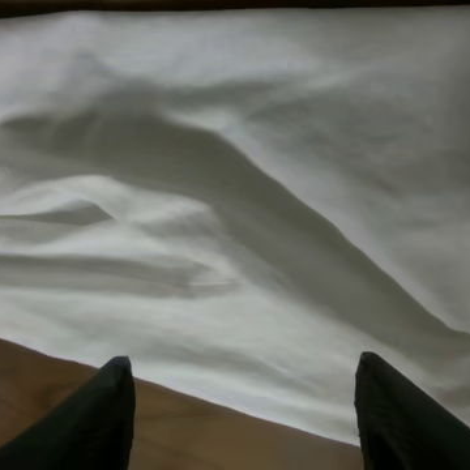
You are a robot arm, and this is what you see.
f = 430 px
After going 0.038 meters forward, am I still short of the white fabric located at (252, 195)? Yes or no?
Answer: yes
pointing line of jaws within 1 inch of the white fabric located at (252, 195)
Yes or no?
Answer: yes
